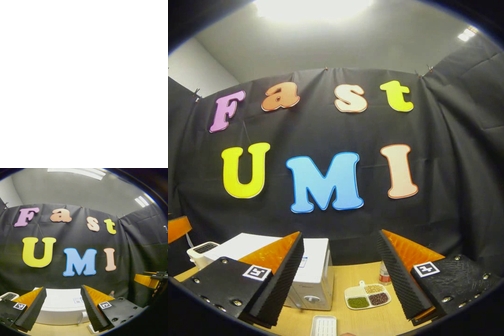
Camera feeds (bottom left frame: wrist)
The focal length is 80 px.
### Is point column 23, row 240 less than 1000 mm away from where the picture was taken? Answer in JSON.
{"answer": true}

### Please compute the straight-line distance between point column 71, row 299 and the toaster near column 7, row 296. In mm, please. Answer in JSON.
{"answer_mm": 524}

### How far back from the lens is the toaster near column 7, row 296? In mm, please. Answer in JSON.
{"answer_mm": 235}

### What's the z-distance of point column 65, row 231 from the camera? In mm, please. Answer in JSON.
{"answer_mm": 755}

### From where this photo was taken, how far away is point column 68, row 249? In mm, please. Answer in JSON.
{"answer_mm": 725}

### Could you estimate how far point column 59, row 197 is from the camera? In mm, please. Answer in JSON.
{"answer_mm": 1540}

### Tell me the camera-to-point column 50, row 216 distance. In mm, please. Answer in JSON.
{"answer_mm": 720}

